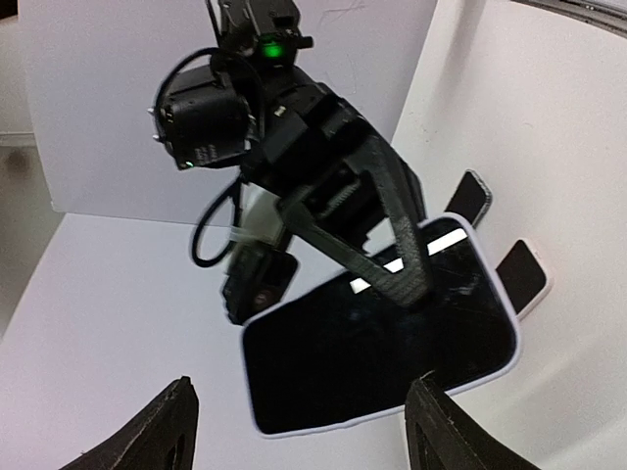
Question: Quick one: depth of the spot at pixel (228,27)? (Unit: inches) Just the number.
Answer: 9.1

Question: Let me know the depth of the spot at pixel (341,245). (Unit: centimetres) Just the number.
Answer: 15.6

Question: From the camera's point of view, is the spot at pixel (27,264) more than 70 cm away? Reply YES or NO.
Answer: YES.

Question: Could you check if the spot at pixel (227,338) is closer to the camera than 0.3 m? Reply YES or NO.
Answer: NO.

